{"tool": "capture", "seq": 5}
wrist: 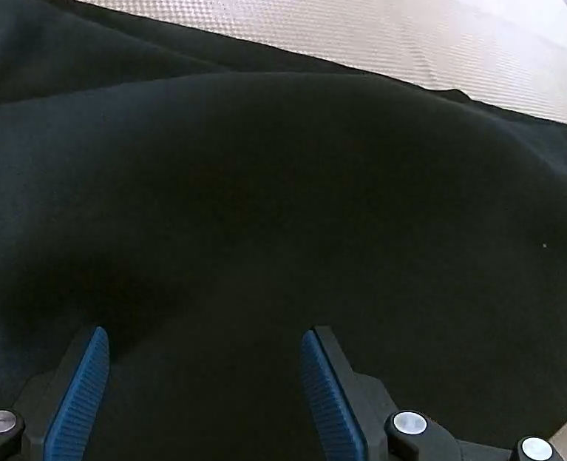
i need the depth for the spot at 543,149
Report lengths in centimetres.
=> Close to 27.9 cm.
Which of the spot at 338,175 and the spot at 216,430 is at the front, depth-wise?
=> Should be the spot at 216,430.
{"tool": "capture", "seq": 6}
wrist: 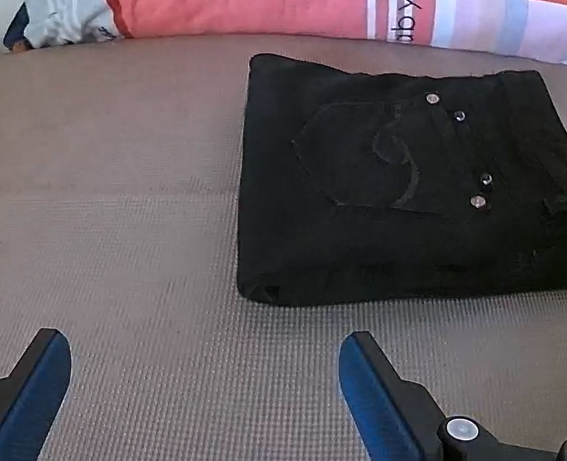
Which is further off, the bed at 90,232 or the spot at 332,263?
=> Looks like the bed at 90,232.
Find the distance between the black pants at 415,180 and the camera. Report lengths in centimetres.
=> The camera is 29.5 cm from the black pants at 415,180.
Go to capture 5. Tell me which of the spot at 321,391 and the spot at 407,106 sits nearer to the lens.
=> The spot at 321,391 is closer to the camera.
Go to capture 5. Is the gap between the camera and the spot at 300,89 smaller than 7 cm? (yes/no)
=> no
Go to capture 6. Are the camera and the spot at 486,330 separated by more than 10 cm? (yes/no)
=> yes
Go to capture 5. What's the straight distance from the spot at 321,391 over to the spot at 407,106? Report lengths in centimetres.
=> That's roughly 13.8 cm.
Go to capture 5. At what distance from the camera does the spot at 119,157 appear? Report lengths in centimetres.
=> Approximately 13.8 cm.
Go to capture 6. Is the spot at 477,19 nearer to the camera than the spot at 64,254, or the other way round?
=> Closer: the spot at 64,254
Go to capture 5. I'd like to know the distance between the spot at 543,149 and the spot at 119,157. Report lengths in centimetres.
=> That's roughly 27.9 cm.
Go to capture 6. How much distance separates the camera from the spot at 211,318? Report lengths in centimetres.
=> About 25.8 cm.
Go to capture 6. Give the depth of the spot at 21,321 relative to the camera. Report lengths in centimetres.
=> The depth is 24.9 cm.
